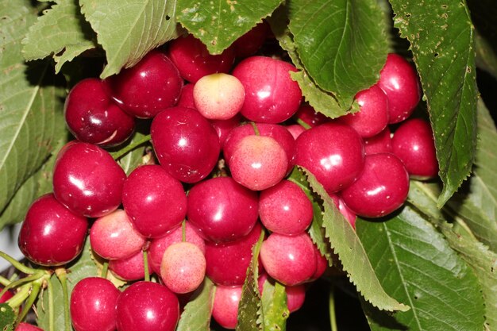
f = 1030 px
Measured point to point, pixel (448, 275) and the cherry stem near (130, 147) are 12.1 centimetres apart.
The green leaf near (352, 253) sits 33.8 centimetres from the camera.
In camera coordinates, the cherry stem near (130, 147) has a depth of 35.4 centimetres.
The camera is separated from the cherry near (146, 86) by 33.3 centimetres.
